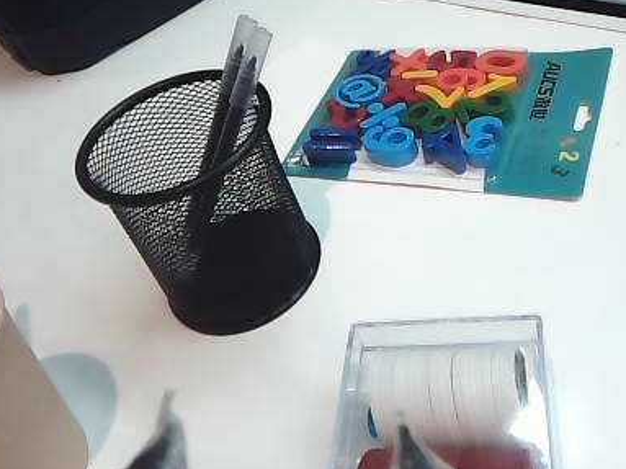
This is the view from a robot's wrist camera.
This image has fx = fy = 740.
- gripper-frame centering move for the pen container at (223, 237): Left: 53 millimetres; down: 125 millimetres.
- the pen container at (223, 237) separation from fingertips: 239 millimetres.
